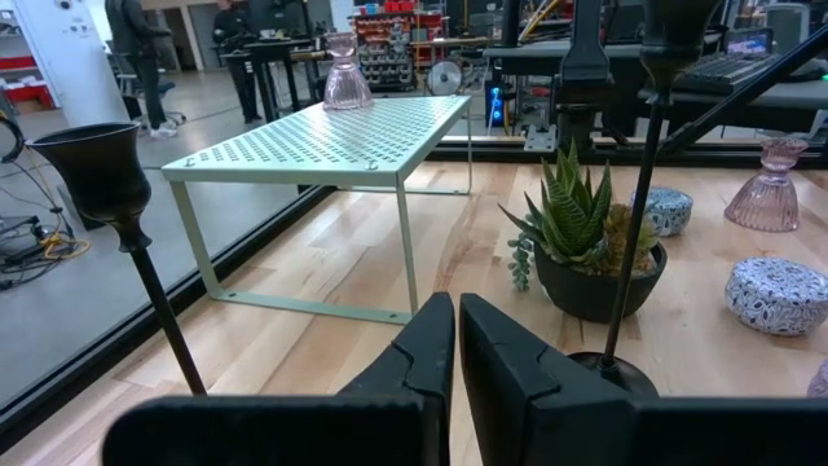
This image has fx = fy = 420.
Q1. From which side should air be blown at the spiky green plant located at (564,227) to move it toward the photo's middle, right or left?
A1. Right

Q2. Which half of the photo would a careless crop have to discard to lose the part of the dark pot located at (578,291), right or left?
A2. Right

